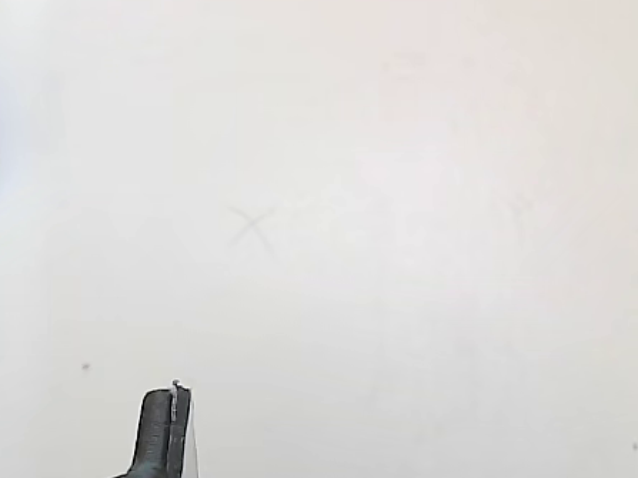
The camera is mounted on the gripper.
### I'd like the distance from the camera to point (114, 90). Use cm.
25.1 cm

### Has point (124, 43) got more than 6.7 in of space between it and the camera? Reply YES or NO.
YES

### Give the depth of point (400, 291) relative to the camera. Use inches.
9.3 in

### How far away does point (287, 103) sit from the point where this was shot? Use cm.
25.4 cm

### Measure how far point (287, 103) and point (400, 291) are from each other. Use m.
0.058 m

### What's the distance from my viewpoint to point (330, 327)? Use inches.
9.1 in

